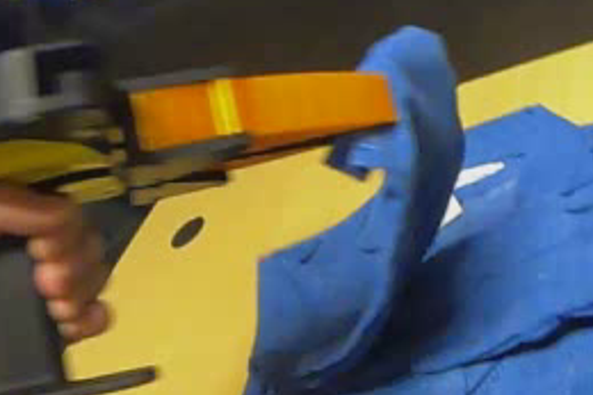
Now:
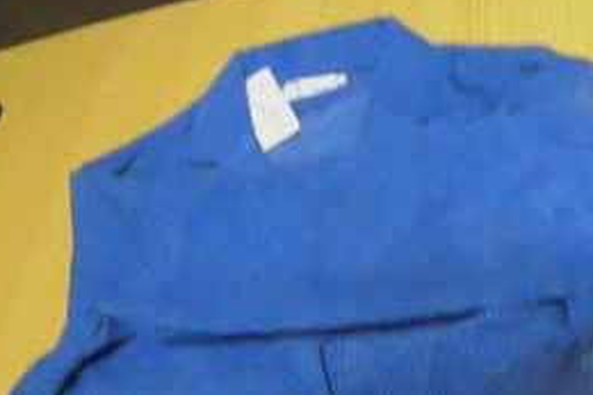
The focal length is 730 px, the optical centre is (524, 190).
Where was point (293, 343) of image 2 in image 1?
[440, 387]
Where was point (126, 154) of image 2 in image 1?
[310, 246]
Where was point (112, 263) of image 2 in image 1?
[289, 335]
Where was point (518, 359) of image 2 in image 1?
out of view
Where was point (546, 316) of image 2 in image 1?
out of view
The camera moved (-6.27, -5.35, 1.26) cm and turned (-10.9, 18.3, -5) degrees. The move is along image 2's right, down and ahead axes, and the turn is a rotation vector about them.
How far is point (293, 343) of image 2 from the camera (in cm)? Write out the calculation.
Match in image 1: (440, 387)
Lens distortion: too large to triangulate
Depth by eye ≈ 41.0 cm
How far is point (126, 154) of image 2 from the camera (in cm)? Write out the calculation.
Match in image 1: (310, 246)
Lens distortion: too large to triangulate
Depth by eye ≈ 57.3 cm
